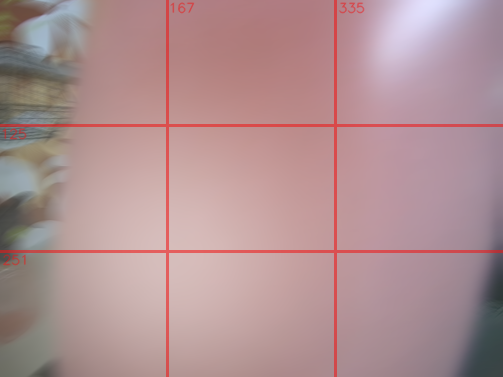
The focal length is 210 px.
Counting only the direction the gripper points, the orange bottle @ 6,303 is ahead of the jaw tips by 14 centimeters.
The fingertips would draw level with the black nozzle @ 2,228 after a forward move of 17 centimeters.
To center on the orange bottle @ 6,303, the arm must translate left.
